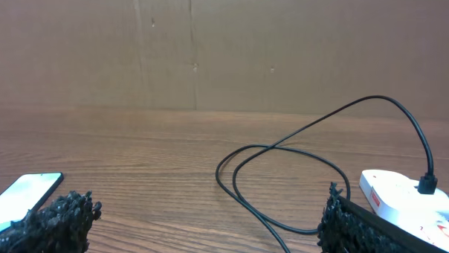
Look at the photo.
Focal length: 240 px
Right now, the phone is 406 mm from the gripper tips.
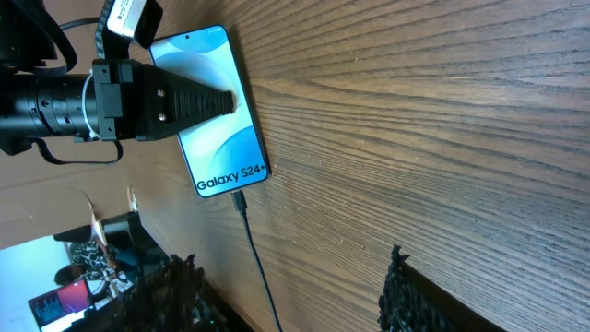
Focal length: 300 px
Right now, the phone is 217 mm from the gripper tips.
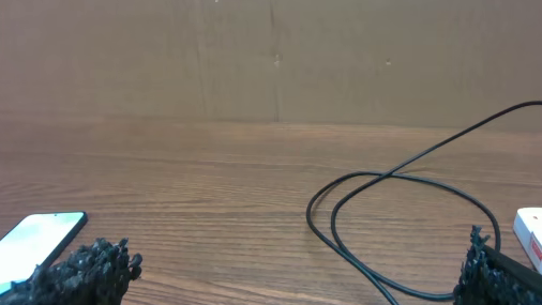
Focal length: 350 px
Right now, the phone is 406 mm from the gripper tips.
